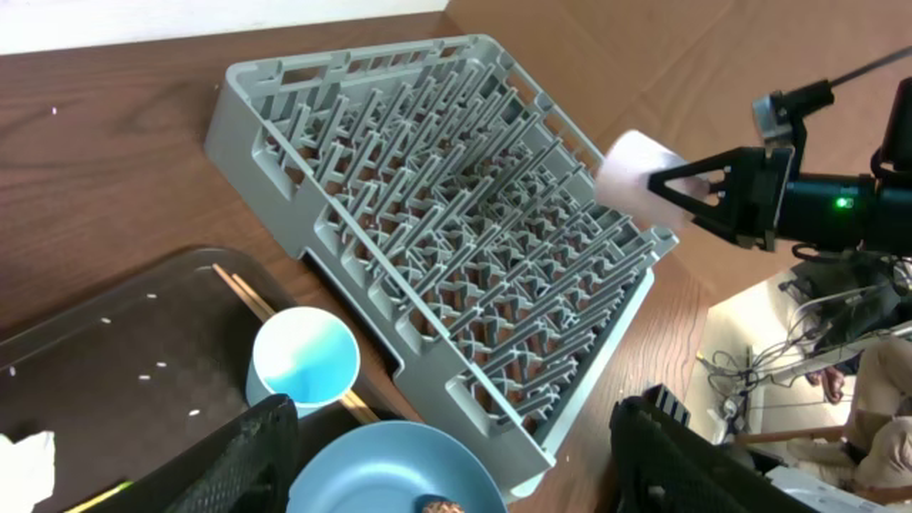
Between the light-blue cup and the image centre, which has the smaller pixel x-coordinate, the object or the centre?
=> the object
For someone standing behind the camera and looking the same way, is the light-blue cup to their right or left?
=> left
